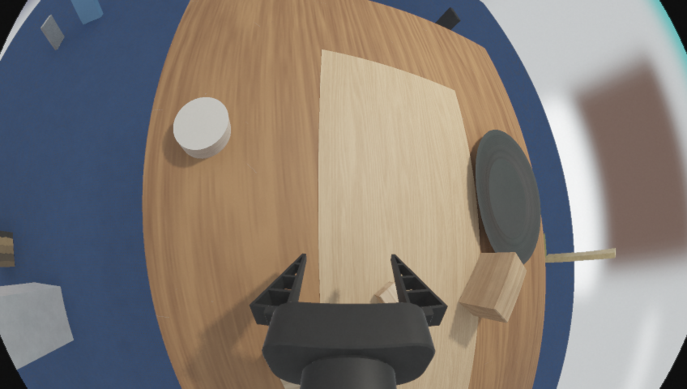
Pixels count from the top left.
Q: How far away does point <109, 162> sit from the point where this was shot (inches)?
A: 31.6in.
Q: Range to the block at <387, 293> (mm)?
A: 211mm.
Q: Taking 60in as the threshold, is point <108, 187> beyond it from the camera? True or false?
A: False.
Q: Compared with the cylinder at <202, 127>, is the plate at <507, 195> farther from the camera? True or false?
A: True.
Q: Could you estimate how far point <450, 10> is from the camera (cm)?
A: 114.1cm.
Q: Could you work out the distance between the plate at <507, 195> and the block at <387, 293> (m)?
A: 0.280m.
